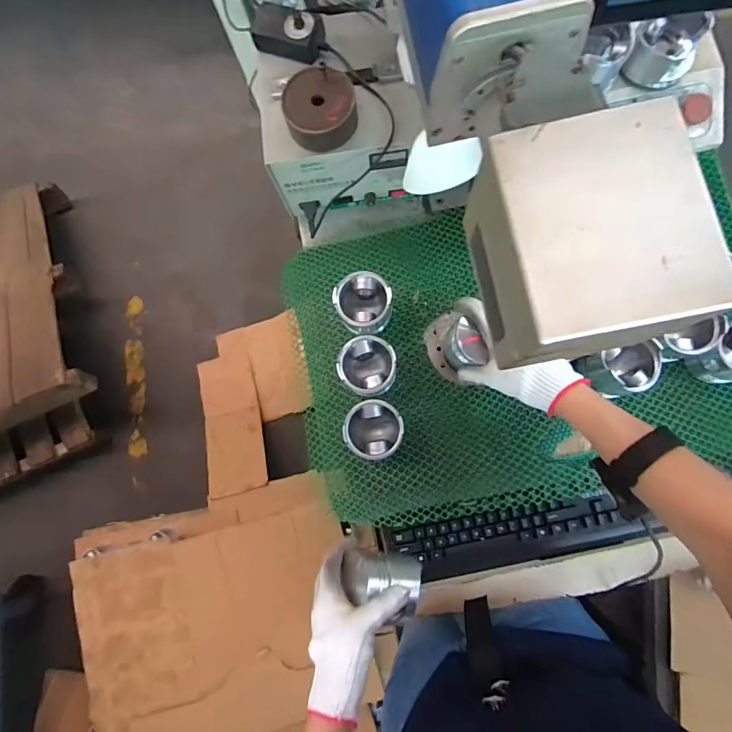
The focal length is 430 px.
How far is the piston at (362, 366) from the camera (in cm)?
58.5
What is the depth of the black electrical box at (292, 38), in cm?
54.5
